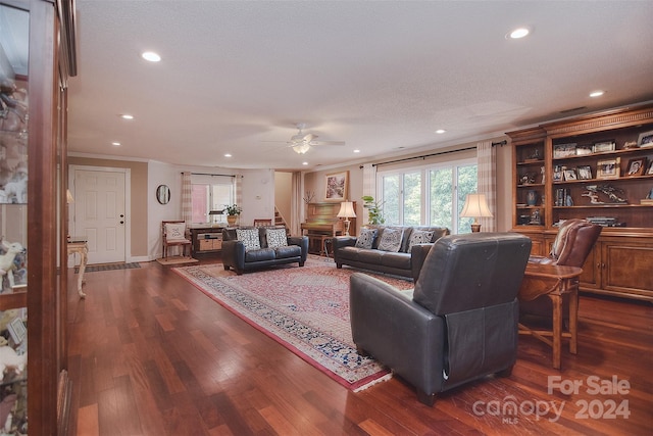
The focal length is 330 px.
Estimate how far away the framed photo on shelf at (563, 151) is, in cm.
441.0
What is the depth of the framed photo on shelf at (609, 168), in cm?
413.7
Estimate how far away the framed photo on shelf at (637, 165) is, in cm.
394.0
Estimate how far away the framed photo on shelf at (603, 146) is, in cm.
412.5
